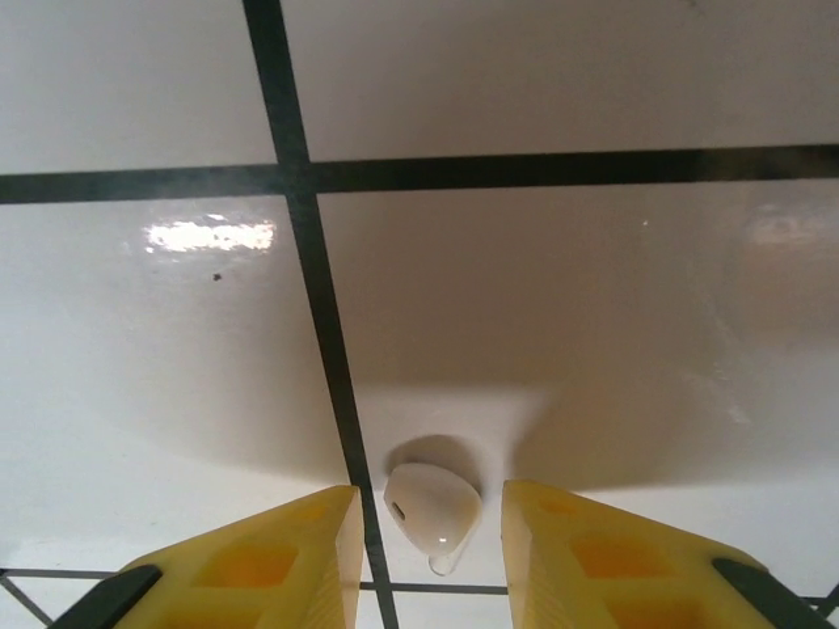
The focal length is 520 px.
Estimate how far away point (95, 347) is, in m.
0.08
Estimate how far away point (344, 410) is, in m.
0.09
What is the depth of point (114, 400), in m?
0.09
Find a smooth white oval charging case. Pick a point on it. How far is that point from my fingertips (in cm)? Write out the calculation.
Where the fingertips would meet: at (430, 511), depth ≈ 9.3 cm
Smooth white oval charging case: at (435, 507), depth ≈ 8.7 cm
Ahead = object depth - fingertip depth = 8.7 - 9.3 = -0.6 cm
Right of the fingertips ≈ 0.1 cm
Down from the fingertips ≈ -0.3 cm
Distance = sqrt(ahead^2 + right^2 + down^2) = sqrt((-0.6)^2 + 0.1^2 + (-0.3)^2) = 0.7 cm
